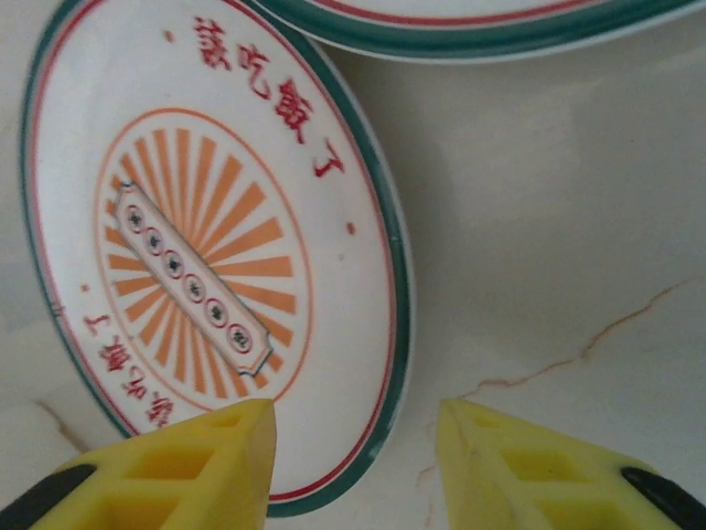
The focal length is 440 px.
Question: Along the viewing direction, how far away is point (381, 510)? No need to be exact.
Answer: That's 0.14 meters.

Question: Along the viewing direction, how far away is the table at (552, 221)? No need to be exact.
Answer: That's 0.09 meters.

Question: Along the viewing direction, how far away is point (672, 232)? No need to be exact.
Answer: That's 0.08 meters.

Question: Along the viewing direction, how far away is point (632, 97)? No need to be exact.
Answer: That's 0.08 meters.

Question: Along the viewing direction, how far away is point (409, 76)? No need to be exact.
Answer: That's 0.10 meters.

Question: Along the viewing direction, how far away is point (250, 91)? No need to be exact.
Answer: That's 0.12 meters.

